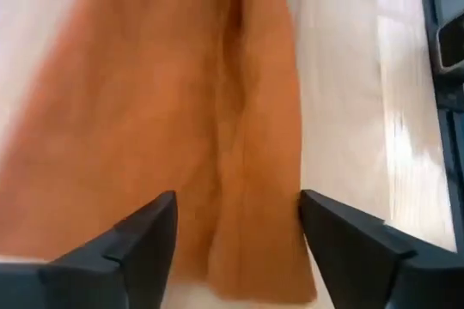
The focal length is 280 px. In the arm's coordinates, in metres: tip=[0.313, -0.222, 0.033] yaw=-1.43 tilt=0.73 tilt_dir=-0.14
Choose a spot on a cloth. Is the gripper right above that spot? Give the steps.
Cloth: pixel (161, 111)
Spot straight below the gripper: (213, 218)
Offset right in the picture ≈ -0.030 m
Offset up in the picture ≈ 0.061 m
Picture right, in the arm's axes = (cos(yaw), sin(yaw)) = (cos(-1.43), sin(-1.43)) = (0.140, -0.990)
Picture up, in the arm's axes = (-sin(yaw), cos(yaw)) = (0.990, 0.140)
Move = offset right · picture right + offset up · picture up = -0.030 · (0.140, -0.990) + 0.061 · (0.990, 0.140) = (0.056, 0.038) m
New position = tip + move = (0.313, -0.222) + (0.056, 0.038) = (0.369, -0.184) m
Distance to move = √(0.056² + 0.038²) = 0.068 m
Lined up (within 0.02 m)? 0.068 ≥ 0.02, so no
